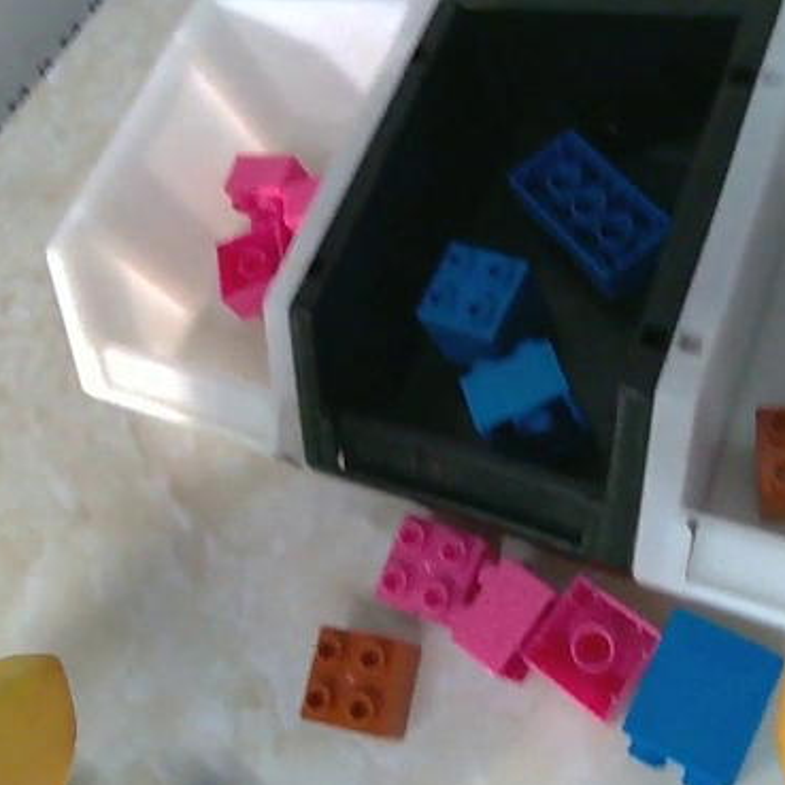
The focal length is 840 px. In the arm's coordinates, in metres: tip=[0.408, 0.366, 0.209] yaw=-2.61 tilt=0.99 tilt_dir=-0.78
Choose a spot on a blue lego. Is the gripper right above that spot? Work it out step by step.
Blue lego: at (698, 711)
Spot straight below the gripper: (646, 772)
Gap right in the picture ≈ 0.019 m
Gap up in the picture ≈ 0.014 m
Picture right, in the arm's axes = (cos(yaw), sin(yaw)) = (cos(-2.61), sin(-2.61)) = (-0.862, -0.507)
Picture up, in the arm's axes = (-sin(yaw), cos(yaw)) = (0.507, -0.862)
Move = gap right · picture right + gap up · picture up = 0.019 · (-0.862, -0.507) + 0.014 · (0.507, -0.862) = (-0.009, -0.022) m
Goal = tip + move = (0.408, 0.366) + (-0.009, -0.022) = (0.399, 0.344) m
Distance to move = √((-0.009)² + (-0.022)²) = 0.024 m
Lined up (within 0.02 m)? 0.024 ≥ 0.02, so no
